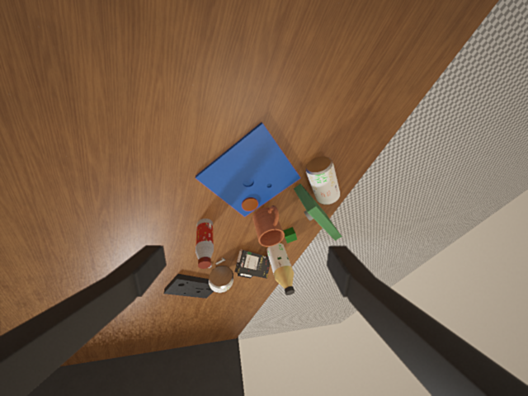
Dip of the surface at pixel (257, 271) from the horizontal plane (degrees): 50
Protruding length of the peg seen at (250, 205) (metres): 0.006
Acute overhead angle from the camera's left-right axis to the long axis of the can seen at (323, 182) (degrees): 64
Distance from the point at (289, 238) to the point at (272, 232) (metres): 0.095
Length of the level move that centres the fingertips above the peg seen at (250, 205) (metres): 0.233
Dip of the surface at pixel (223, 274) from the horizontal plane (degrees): 90
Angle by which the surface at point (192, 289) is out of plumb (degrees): 89
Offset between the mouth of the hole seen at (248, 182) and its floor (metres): 0.006
